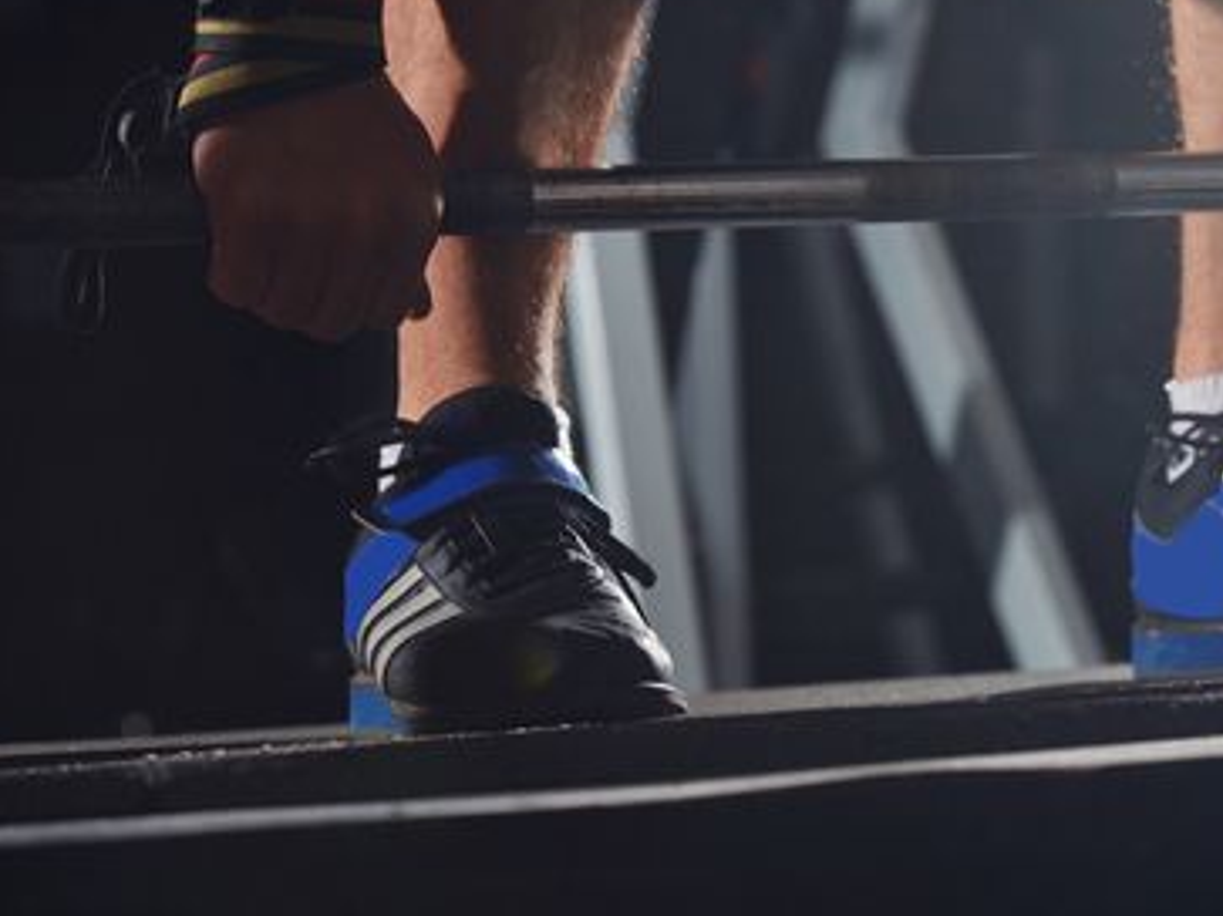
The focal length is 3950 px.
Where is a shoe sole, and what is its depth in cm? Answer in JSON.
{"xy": [527, 715], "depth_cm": 193.3}
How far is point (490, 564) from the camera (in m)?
1.986
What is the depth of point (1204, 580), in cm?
223.9
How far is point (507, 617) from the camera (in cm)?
195.1
